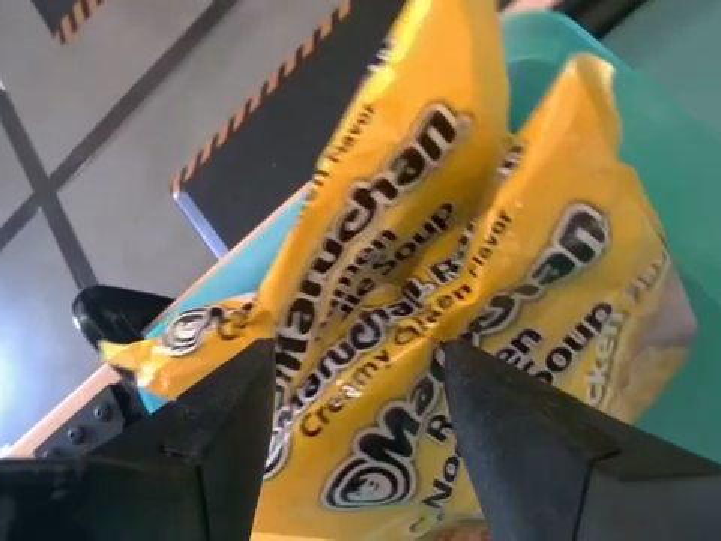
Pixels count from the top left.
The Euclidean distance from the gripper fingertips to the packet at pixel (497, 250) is 3.8 centimeters.
